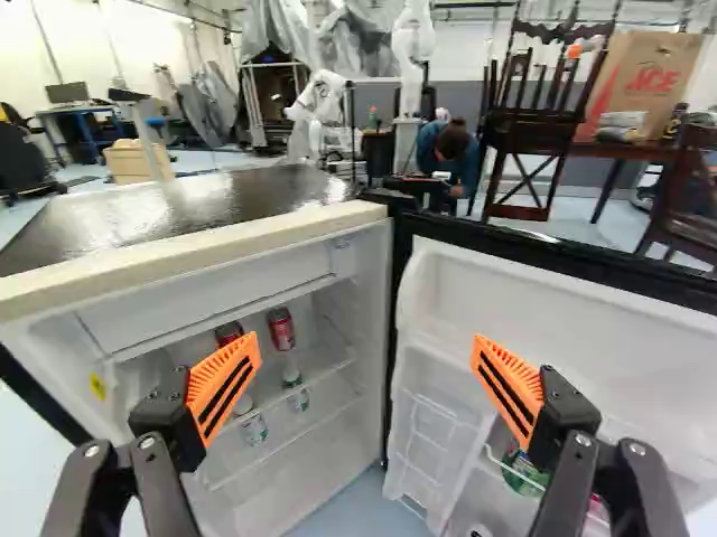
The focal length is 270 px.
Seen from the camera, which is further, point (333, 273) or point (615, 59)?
point (615, 59)

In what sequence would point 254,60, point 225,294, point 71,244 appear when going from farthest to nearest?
point 254,60 > point 225,294 > point 71,244

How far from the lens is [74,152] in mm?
4776

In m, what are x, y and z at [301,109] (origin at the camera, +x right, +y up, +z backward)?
(-0.545, 1.380, -2.140)

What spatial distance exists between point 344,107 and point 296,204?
265.5 centimetres

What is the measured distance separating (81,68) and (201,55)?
8.539ft

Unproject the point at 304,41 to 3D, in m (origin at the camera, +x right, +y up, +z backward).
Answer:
(-1.071, 3.907, -4.308)

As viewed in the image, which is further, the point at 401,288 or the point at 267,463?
the point at 267,463

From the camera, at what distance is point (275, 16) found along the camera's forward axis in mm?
4016

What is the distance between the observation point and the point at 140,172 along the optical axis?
109.00 inches

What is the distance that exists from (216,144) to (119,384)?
25.197 ft

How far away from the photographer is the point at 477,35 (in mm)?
5689

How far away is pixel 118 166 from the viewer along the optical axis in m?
2.756

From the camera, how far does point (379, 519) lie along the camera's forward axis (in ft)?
2.310

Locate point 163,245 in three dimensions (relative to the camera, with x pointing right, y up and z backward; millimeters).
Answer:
(-215, 36, -276)

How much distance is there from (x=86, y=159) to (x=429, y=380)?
7.350m

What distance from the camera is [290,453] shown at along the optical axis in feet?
2.217

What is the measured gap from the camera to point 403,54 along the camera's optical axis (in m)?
1.389

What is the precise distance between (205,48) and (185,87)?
1437 mm

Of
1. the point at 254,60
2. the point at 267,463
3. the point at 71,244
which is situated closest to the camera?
the point at 71,244

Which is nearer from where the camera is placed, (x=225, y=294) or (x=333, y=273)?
(x=225, y=294)

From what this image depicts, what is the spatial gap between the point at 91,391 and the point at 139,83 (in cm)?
844.7

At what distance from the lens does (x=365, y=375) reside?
0.666 m
